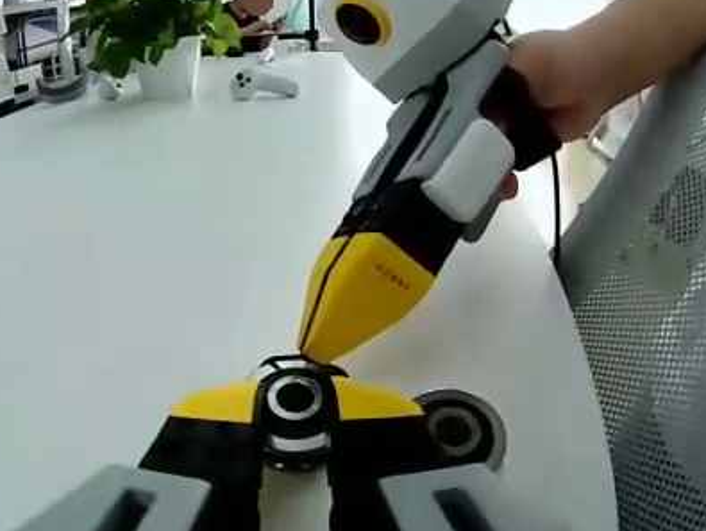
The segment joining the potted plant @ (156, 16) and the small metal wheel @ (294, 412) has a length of 72 centimeters.
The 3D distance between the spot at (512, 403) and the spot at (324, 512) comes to 9 centimeters.
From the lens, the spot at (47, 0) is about 123 centimeters away.
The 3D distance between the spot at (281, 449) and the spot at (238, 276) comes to 12 centimeters.
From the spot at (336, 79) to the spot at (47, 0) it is 205 centimeters.
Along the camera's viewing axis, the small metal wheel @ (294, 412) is 12 centimeters out.
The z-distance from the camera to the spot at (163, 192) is 29 centimeters.
